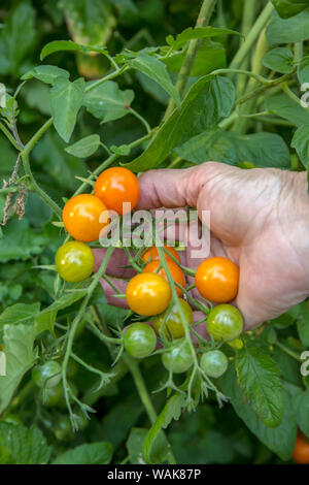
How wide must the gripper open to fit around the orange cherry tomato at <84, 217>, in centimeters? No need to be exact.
3 cm.
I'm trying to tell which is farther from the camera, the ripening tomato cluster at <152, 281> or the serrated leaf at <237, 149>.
The serrated leaf.
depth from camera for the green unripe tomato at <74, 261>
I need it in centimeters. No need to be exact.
45 cm.
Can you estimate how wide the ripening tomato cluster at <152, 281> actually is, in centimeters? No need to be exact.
13 cm.
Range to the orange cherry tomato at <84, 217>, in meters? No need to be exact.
0.45 m.
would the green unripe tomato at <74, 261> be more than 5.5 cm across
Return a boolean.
False
